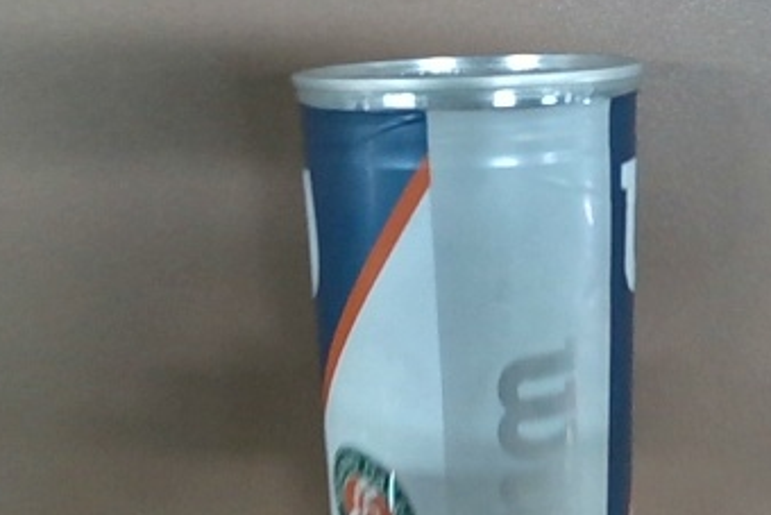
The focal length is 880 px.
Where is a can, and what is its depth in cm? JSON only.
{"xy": [468, 180], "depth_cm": 16.4}
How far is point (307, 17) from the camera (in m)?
0.226
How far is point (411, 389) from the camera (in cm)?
17.6
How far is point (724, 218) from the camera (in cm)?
23.4
